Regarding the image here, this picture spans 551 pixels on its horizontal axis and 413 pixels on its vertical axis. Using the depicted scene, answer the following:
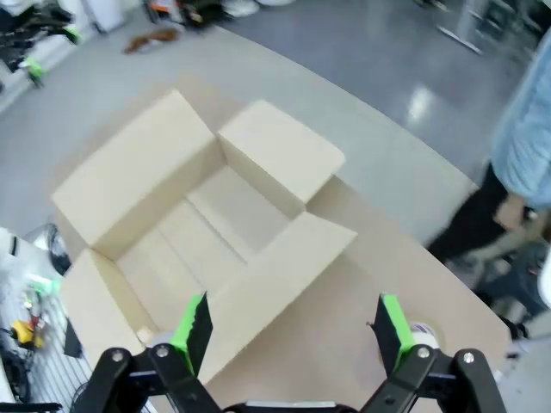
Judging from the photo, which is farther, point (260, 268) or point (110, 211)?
point (110, 211)

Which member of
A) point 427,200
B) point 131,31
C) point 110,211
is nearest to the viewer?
point 110,211

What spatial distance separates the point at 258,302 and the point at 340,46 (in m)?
2.476

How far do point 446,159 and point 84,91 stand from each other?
10.189 feet

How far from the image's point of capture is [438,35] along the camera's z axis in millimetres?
2338

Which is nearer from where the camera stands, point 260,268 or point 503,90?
point 260,268

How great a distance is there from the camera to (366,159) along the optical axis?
5.719 feet

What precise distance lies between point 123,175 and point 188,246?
19.8 cm

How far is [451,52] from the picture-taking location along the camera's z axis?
220.9 cm

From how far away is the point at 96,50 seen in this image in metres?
2.772

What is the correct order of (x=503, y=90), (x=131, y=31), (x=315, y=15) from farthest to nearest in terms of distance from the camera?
1. (x=131, y=31)
2. (x=315, y=15)
3. (x=503, y=90)

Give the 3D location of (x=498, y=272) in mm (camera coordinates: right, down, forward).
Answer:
(1161, 305, 1288)

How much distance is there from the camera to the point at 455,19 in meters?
2.488

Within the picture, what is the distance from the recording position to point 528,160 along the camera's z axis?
567 mm

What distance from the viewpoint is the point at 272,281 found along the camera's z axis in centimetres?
42.7

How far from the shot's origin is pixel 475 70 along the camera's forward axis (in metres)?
2.079

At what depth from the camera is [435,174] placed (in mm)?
1657

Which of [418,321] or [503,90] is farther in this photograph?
[503,90]

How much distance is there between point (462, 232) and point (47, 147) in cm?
298.9

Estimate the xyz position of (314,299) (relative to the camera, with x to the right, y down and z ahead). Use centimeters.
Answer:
(7.0, 15.7, 54.4)

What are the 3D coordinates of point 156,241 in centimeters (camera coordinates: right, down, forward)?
(-25.9, 5.9, 62.6)

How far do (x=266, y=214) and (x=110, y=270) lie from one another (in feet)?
1.126

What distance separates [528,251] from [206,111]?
134.3 cm
